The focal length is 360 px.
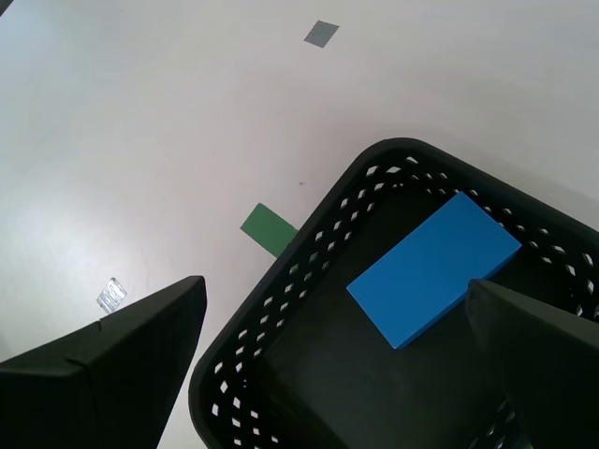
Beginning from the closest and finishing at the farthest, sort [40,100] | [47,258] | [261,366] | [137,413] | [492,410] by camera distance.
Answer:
[137,413] → [492,410] → [261,366] → [47,258] → [40,100]

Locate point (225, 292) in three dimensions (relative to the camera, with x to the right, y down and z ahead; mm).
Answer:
(-61, 50, 274)

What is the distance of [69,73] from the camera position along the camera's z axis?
442 millimetres

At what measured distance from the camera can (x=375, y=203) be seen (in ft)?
0.800

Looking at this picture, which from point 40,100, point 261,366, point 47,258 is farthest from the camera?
point 40,100

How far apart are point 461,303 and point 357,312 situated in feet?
0.213

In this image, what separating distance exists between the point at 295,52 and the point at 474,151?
183 millimetres

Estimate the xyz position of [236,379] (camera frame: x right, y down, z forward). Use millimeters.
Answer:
(-43, 96, 226)

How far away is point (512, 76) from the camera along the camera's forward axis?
0.825 ft

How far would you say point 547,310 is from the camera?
0.082 metres

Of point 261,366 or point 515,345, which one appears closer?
point 515,345

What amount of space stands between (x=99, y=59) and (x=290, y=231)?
349mm

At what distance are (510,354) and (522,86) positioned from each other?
22.9cm

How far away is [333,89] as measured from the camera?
0.300 metres

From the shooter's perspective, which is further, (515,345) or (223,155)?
(223,155)

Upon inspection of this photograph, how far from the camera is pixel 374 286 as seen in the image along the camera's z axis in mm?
208

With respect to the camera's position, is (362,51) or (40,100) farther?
(40,100)

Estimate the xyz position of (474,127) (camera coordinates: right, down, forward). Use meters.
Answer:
(0.118, -0.068, 0.249)

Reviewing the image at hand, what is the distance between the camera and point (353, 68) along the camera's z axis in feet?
0.982

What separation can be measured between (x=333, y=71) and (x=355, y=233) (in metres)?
0.148

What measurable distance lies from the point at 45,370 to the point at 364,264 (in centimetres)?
20.9

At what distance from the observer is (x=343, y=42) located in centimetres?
31.2

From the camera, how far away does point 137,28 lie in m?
0.424
